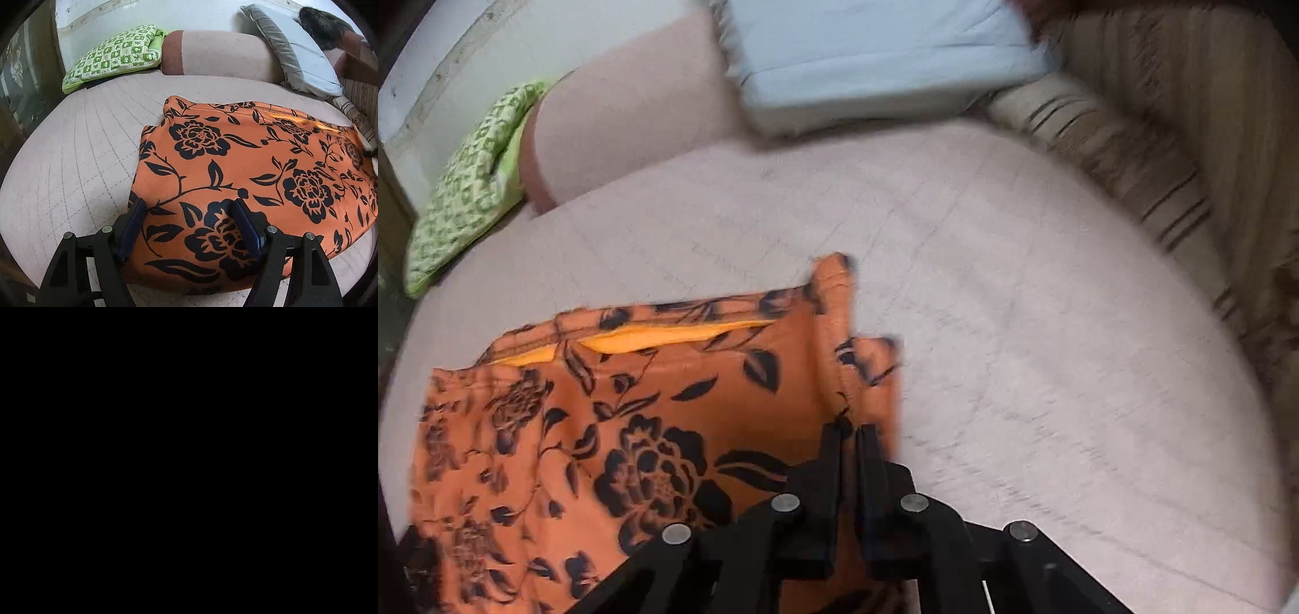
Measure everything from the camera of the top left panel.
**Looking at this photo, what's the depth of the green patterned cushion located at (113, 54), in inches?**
approx. 16.7 in

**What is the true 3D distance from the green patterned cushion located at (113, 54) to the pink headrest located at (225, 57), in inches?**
approx. 17.9 in

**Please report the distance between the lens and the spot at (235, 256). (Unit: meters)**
approx. 0.096 m

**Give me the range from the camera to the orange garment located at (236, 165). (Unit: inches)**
approx. 6.1 in

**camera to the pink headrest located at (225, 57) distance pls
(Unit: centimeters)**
approx. 46.0 cm

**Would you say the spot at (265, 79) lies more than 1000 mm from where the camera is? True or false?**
false

